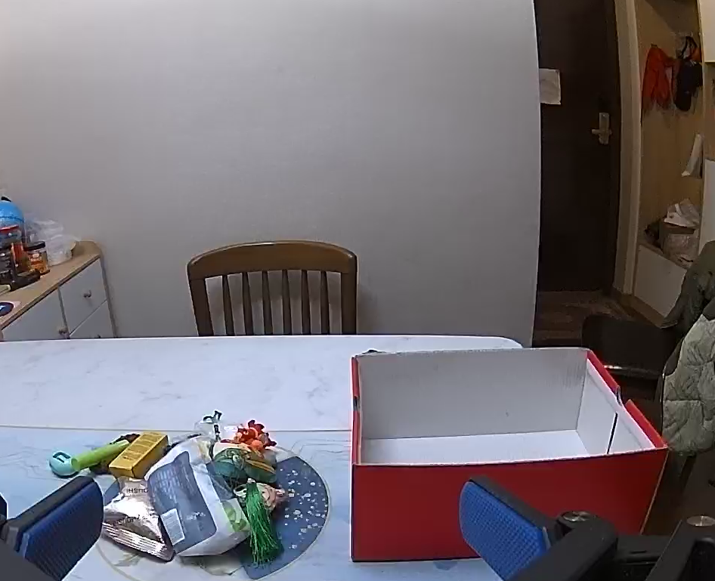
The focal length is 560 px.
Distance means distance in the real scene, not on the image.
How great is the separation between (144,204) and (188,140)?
0.223 meters

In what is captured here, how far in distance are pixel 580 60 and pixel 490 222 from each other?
1.965m

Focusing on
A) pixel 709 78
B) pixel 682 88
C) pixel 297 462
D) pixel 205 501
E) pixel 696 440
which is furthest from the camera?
pixel 682 88

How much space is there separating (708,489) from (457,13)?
1.662 metres

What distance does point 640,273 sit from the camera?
3.036m

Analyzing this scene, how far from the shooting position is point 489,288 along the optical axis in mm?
1641

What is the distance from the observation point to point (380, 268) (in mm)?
1606

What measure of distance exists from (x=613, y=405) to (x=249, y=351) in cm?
57.1

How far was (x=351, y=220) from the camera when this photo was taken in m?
1.563

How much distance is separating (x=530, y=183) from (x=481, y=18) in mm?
484

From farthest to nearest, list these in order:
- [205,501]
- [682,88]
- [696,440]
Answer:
[682,88]
[696,440]
[205,501]

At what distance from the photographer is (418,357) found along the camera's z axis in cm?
62.0

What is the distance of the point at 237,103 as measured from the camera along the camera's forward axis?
1.448 meters

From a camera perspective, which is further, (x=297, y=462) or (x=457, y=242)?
(x=457, y=242)

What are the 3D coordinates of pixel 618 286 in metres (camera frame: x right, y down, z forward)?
(1.614, -0.054, 3.229)

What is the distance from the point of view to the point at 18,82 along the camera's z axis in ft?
4.493

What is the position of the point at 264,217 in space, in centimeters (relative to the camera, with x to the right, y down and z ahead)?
(-25.3, -20.5, 154.7)

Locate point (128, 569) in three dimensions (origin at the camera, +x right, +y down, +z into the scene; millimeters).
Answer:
(-203, 250, 435)

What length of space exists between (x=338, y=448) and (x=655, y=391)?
118.2cm

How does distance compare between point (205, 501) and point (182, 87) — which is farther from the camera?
point (182, 87)

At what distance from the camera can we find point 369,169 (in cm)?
152.3

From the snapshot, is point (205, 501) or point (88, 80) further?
point (88, 80)

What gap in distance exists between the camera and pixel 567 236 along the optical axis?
10.398 feet
